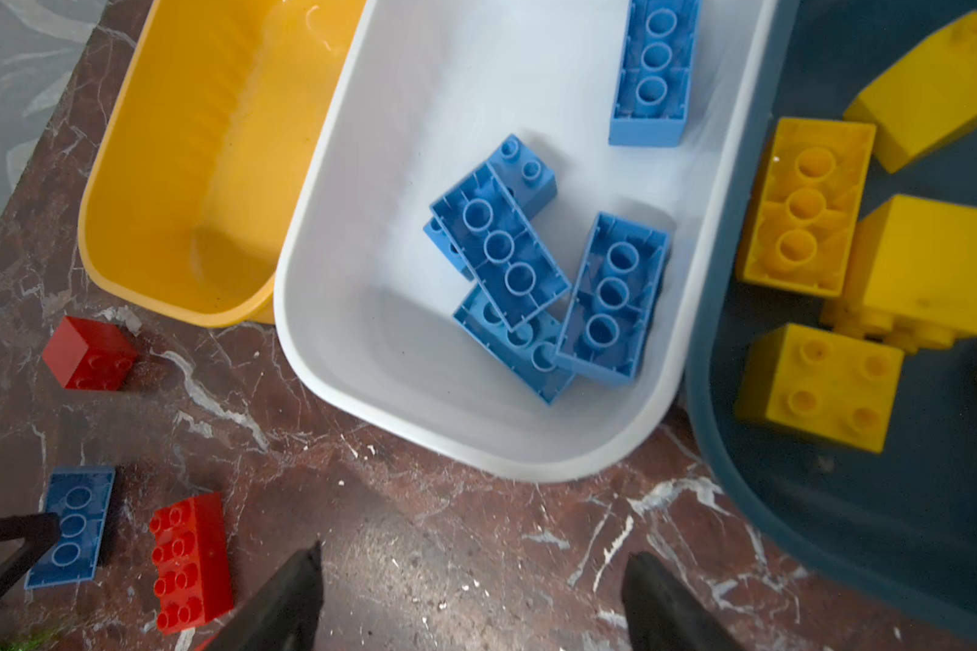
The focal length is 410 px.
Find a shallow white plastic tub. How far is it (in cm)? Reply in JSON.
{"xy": [483, 53], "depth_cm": 23.8}
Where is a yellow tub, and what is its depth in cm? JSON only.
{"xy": [199, 170], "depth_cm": 28.4}
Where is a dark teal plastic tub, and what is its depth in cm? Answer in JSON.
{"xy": [934, 523], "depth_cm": 14.8}
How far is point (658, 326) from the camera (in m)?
0.154
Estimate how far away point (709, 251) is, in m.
0.130
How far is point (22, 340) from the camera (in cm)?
34.5
